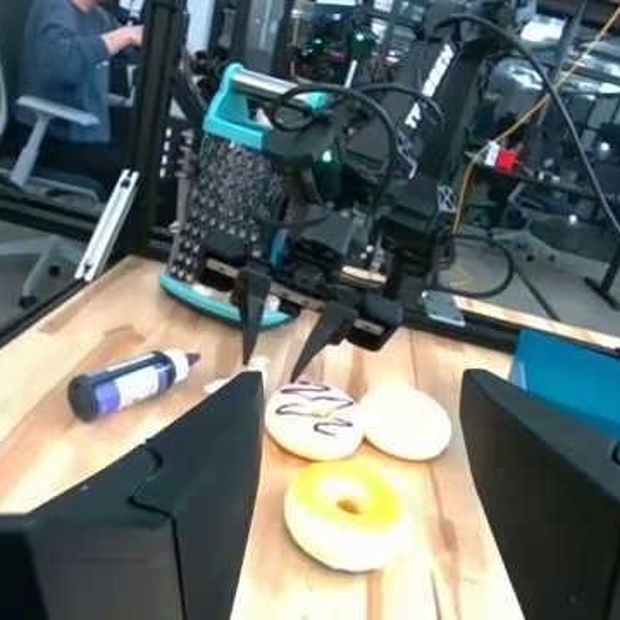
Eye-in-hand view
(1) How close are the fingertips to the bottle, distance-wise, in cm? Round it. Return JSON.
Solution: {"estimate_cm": 34}
